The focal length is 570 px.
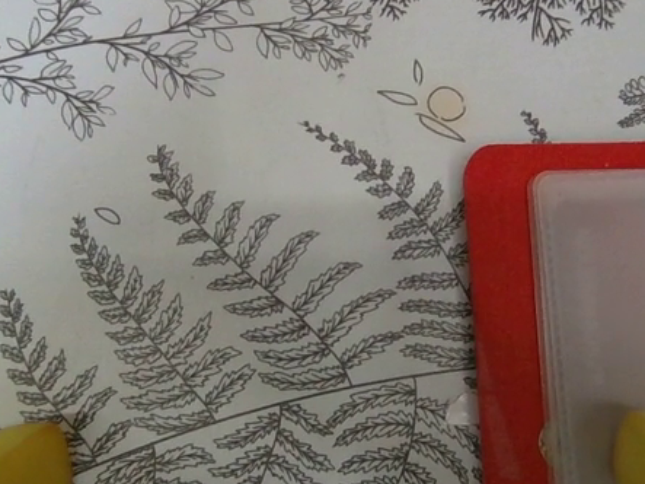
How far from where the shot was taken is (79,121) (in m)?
0.109

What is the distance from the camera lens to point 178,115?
0.359ft

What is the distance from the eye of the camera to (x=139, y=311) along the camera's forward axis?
0.103m

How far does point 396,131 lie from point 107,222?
57 mm

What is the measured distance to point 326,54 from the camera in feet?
0.369

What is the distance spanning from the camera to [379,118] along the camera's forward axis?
11.0cm

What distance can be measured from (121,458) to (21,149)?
6.0cm

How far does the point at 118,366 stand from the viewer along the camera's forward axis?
0.101m

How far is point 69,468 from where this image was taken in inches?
3.77

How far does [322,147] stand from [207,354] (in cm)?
4.4

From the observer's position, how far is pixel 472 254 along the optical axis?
10.4 centimetres

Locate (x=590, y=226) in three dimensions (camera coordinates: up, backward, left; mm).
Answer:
(3, -104, -50)

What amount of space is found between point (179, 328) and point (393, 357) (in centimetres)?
3.9

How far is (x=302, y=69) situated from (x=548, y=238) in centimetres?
5.7

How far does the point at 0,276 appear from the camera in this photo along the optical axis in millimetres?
103

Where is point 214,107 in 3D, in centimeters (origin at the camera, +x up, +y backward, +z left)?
(2.6, -11.0, 2.1)

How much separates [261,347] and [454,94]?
6.2cm

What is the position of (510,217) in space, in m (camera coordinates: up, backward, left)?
(0.004, -0.104, -0.035)
